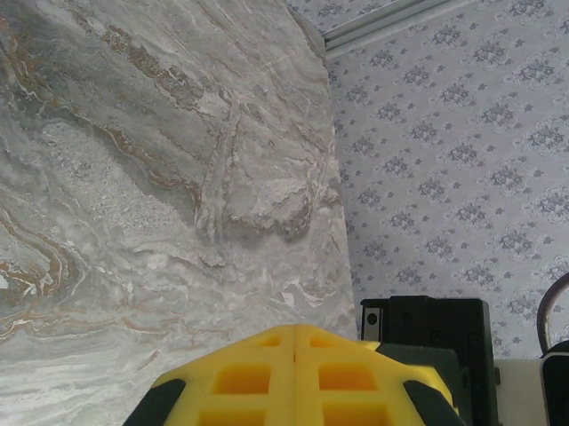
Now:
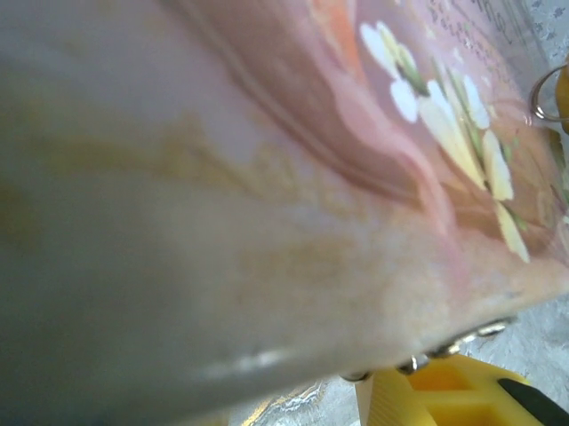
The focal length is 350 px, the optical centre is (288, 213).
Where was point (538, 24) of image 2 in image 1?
[371, 144]
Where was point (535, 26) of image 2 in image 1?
[369, 144]
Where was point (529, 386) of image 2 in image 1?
on the gripper
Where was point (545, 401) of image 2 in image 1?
on the gripper
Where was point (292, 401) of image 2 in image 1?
out of view
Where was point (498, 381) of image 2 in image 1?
on the gripper
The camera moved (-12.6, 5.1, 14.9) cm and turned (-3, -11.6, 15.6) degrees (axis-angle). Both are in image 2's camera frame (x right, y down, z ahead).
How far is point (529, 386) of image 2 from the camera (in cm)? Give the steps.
In image 1: it moves with the camera, so can't triangulate
Estimated depth ≈ 5.9 cm
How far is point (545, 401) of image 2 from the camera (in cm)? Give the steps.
In image 1: it moves with the camera, so can't triangulate
Estimated depth ≈ 5.7 cm
